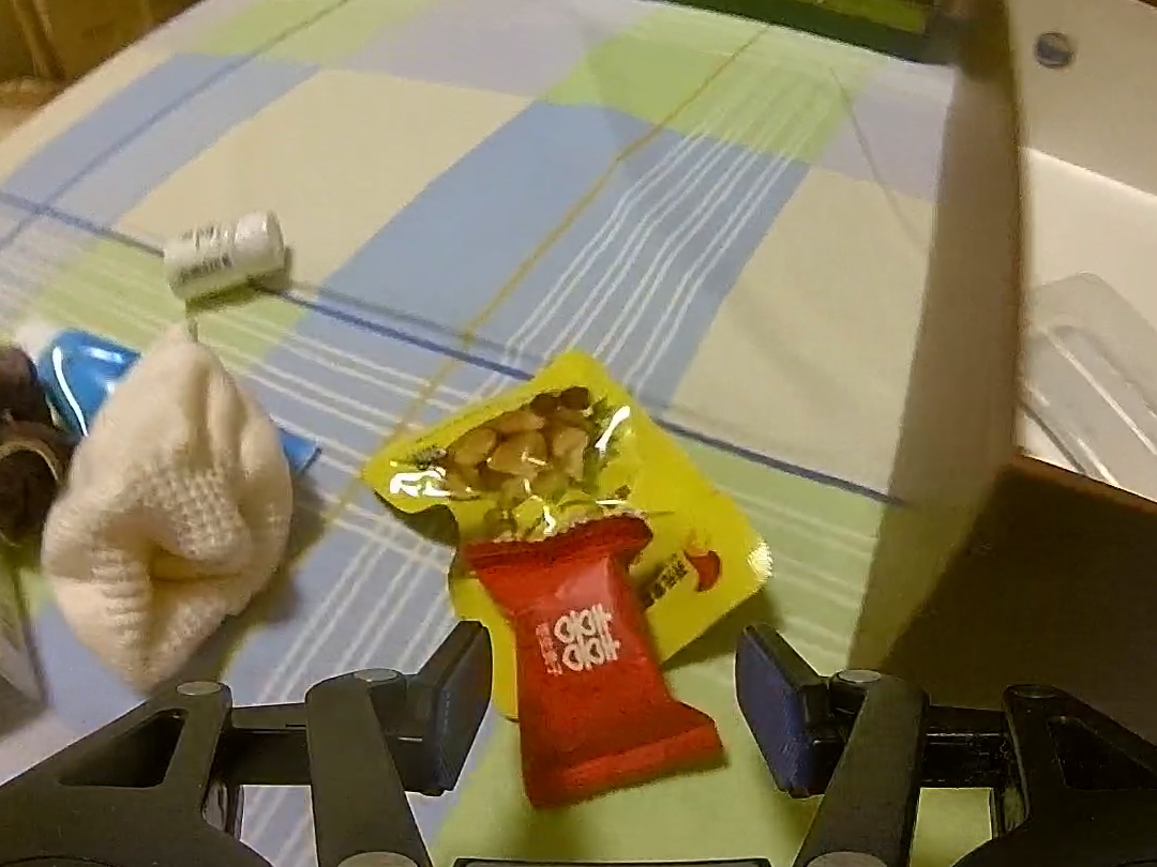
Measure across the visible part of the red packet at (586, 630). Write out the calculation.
Physical size ≈ 6.3 cm
Opposite edges: (561, 534), (627, 783)
Size in pixels = sqrt((627 - 561)^2 + (783 - 534)^2) = 258 px
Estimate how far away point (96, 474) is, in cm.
17.4
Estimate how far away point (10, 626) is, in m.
0.187
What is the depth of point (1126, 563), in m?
0.101
